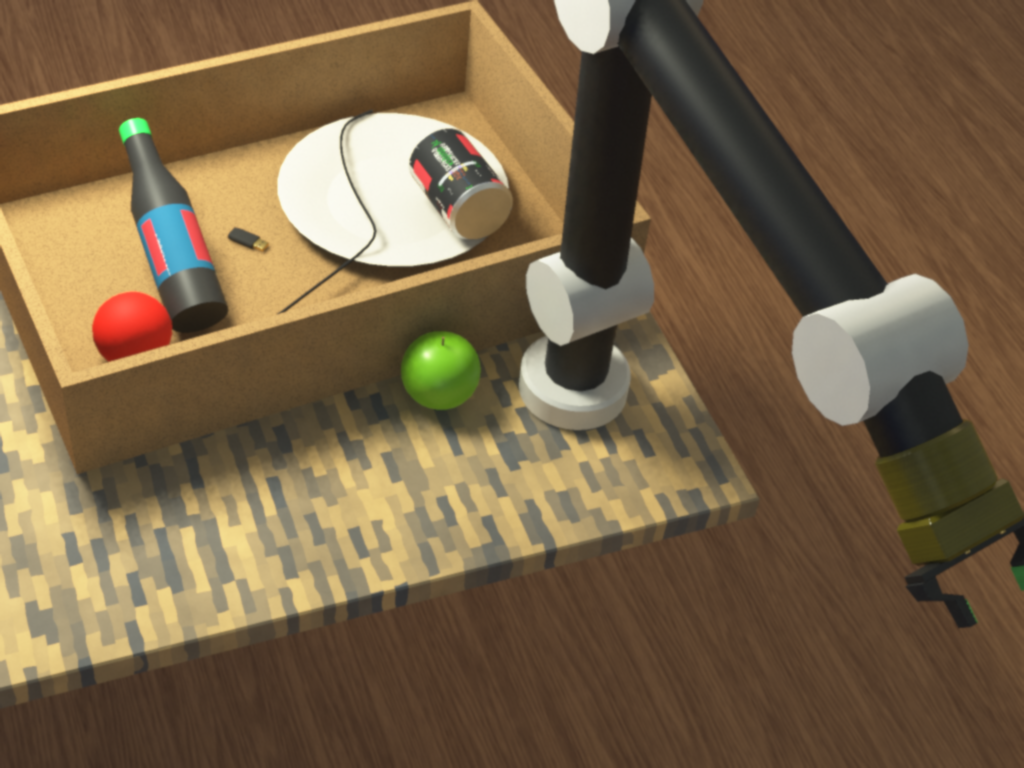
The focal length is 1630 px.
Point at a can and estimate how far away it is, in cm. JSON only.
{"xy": [460, 184], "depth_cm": 169.3}
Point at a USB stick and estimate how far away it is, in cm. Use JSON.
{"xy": [247, 239], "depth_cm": 172.9}
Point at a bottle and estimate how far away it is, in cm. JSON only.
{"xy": [171, 237], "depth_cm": 161.8}
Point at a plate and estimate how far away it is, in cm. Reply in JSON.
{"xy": [379, 188], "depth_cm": 180.9}
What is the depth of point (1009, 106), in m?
3.142
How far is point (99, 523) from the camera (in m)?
1.479
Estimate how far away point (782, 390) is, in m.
2.583
